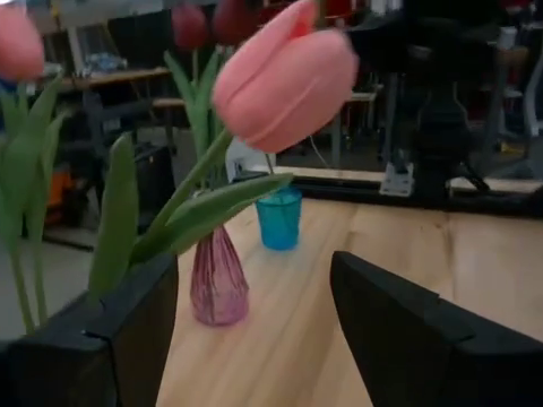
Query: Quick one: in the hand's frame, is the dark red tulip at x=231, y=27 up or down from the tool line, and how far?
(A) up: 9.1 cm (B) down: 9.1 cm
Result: A
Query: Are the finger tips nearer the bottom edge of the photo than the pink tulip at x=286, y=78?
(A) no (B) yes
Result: B
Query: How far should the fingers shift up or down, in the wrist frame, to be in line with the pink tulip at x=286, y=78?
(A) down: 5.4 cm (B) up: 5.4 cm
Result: B
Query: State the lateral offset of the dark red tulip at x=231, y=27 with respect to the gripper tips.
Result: Left: 0.8 cm
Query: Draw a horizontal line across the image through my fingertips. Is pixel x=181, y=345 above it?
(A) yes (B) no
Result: B
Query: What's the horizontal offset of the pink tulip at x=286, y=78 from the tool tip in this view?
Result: Right: 0.7 cm
